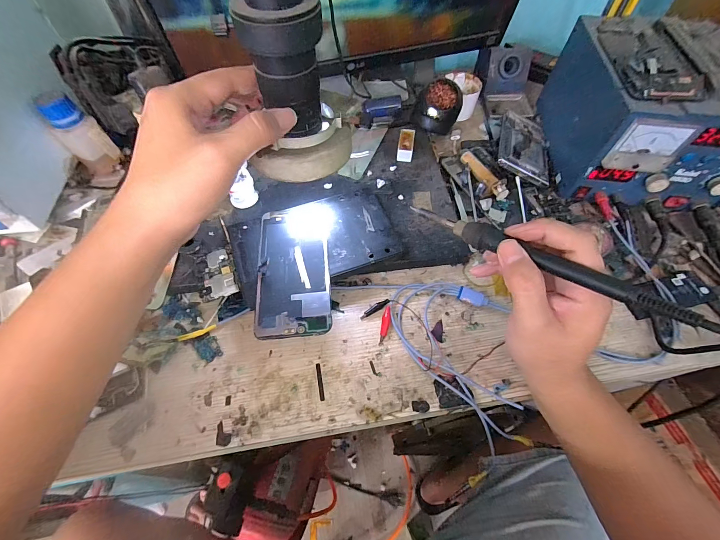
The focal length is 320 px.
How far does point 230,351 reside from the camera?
336 mm

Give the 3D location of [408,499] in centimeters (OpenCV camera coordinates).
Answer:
(12.9, 61.6, 86.9)

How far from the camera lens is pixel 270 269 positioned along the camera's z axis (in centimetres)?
34.0

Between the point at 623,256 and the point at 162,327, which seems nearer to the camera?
the point at 162,327

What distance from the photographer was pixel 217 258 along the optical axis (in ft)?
1.191

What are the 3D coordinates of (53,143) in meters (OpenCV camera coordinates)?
(-0.397, -0.164, 0.418)

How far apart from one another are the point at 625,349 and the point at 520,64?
0.465 metres

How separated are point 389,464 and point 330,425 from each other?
74.3cm

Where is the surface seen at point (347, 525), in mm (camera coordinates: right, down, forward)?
(-32, 670, 847)

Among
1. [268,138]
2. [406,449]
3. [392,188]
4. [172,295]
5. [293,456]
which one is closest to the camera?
[268,138]

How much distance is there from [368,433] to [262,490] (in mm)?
382

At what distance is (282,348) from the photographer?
33.8 centimetres

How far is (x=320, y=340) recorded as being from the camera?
34.2cm

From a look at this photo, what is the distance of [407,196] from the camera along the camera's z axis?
421mm

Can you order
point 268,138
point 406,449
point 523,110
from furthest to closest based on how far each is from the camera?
1. point 406,449
2. point 523,110
3. point 268,138

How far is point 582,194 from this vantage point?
16.24 inches

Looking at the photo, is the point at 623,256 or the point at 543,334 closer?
the point at 543,334

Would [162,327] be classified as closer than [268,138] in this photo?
No

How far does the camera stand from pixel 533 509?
0.449 m

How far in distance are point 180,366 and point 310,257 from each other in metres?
0.171

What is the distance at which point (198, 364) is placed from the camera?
32.8 centimetres

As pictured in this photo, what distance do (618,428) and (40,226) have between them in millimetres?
645

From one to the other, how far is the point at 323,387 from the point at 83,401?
18.5 centimetres
